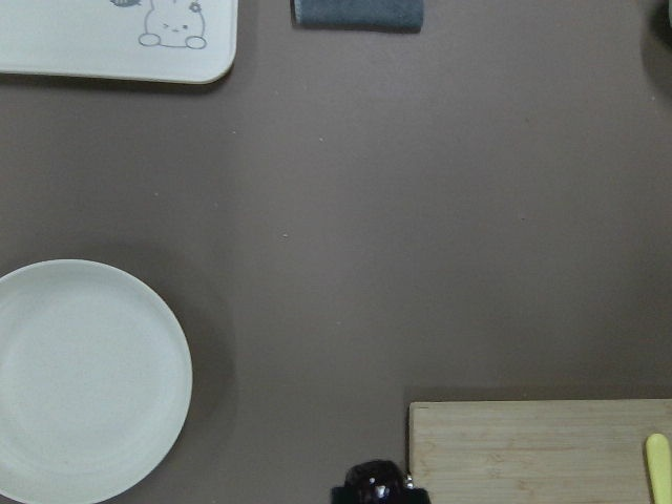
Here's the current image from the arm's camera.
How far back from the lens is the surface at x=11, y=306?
407 millimetres
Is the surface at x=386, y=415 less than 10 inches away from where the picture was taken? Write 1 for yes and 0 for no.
0
